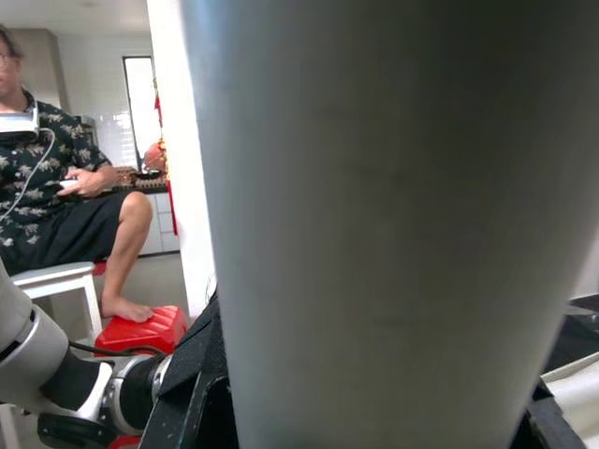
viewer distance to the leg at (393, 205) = 4.2 cm
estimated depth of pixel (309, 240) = 4.6 cm
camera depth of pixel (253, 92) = 4.2 cm
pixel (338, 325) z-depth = 5.0 cm
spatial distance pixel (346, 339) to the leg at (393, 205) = 2.0 cm
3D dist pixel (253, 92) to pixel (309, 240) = 1.8 cm
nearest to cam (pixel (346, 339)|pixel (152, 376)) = pixel (346, 339)
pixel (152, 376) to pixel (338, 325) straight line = 31.3 cm
